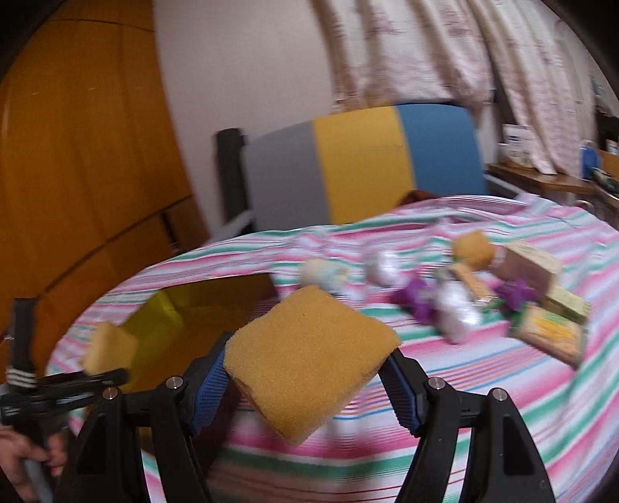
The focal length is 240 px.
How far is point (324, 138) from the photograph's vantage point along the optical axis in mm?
910

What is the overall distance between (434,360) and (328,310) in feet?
0.534

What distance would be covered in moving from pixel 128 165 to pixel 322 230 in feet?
3.456

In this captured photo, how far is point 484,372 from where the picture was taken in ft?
0.529

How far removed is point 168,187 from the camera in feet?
3.755

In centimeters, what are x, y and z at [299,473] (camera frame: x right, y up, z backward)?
(-0.4, -15.9, -13.6)

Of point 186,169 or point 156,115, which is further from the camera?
point 186,169

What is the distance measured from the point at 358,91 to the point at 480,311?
113.7 cm

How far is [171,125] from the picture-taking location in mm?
1138

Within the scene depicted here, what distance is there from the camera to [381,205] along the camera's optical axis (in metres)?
0.927

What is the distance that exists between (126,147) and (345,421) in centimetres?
135.3

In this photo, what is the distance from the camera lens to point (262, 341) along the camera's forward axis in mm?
99

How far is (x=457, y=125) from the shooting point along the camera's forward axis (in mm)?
735

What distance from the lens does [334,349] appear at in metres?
0.093

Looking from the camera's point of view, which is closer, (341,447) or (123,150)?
(341,447)

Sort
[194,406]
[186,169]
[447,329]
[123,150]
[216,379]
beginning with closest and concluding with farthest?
[194,406] → [216,379] → [447,329] → [123,150] → [186,169]

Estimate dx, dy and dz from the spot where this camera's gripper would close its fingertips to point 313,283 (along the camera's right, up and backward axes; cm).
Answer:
(1.2, 1.8, -19.7)

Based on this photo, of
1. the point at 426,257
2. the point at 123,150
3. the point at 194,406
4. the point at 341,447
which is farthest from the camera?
the point at 123,150

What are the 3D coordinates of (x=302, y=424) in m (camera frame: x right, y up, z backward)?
(0.000, -0.057, -0.074)

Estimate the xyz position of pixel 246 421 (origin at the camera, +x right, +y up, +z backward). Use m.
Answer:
(-0.055, -0.144, -0.189)

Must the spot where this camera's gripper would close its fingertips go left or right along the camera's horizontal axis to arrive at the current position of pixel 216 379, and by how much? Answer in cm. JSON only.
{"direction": "left", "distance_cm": 3.6}

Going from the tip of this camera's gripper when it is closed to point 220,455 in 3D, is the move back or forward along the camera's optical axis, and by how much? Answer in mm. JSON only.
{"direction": "forward", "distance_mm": 27}

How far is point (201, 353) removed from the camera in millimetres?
297

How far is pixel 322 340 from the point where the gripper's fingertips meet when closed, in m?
0.034

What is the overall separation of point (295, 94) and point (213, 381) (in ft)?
4.431

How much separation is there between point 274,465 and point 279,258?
1.176 ft

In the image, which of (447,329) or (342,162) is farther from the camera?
(342,162)
